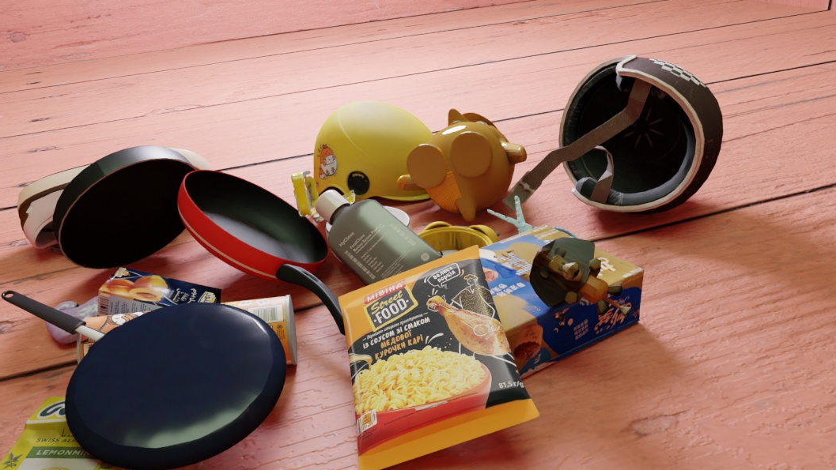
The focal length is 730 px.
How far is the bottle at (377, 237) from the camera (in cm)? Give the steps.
Opposite edges: (320, 194), (410, 269)
Actual size parallel to the image plane ~ 14.1 cm
Size in pixels = sqrt((410 - 320)**2 + (269 - 194)**2) = 117 px
Distance from the camera = focal length * actual size / size in pixels = 730 * 14.1 / 117 = 88.0 cm
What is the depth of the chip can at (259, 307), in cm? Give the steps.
Opposite edges: (79, 336), (296, 336)
Actual size parallel to the image plane ~ 22.9 cm
Size in pixels = 296 - 79 = 217 px
Distance from the camera = focal length * actual size / size in pixels = 730 * 22.9 / 217 = 77.0 cm
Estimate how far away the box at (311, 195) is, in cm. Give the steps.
Opposite edges: (292, 173), (354, 201)
Actual size parallel to the image plane ~ 9.9 cm
Size in pixels = sqrt((354 - 292)**2 + (201 - 173)**2) = 68 px
Distance from the camera = focal length * actual size / size in pixels = 730 * 9.9 / 68 = 106.3 cm
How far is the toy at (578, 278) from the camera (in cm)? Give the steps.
Opposite edges: (532, 285), (620, 286)
Actual size parallel to the image plane ~ 8.6 cm
Size in pixels = sqrt((620 - 532)**2 + (286 - 285)**2) = 88 px
Distance from the camera = focal length * actual size / size in pixels = 730 * 8.6 / 88 = 71.3 cm
